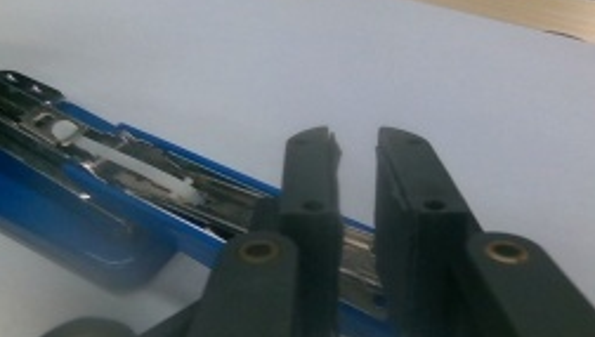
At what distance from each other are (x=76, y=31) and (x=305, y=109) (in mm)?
148

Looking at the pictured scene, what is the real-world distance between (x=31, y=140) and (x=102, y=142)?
0.088ft

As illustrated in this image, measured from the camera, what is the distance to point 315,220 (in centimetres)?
7.5

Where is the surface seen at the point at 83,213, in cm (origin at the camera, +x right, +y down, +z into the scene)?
(-6.9, 1.4, 16.8)

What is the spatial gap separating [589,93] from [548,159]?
5.4 cm

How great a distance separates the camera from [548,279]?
6.1 cm

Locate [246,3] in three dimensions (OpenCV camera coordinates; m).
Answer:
(-0.030, -0.099, 0.301)

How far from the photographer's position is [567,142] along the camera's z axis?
20.3cm

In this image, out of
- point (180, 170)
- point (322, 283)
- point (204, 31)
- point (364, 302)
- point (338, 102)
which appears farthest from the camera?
point (204, 31)

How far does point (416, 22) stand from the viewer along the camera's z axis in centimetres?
27.7

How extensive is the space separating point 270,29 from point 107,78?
0.291 ft

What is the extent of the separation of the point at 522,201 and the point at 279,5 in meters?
0.181

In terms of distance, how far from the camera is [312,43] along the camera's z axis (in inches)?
10.42

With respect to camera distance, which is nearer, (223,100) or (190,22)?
(223,100)

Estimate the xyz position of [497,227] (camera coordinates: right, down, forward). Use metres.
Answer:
(0.068, 0.020, 0.175)

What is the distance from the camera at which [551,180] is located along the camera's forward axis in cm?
18.9

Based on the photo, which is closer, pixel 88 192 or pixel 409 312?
pixel 409 312

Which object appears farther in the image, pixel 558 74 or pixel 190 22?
pixel 190 22

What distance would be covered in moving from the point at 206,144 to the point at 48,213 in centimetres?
6.5

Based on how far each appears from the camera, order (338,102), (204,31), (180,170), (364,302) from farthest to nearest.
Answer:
(204,31) > (338,102) > (180,170) > (364,302)

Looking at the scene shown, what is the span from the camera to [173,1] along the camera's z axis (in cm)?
30.6

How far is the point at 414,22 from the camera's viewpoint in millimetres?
277

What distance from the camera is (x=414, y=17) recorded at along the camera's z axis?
0.281 m
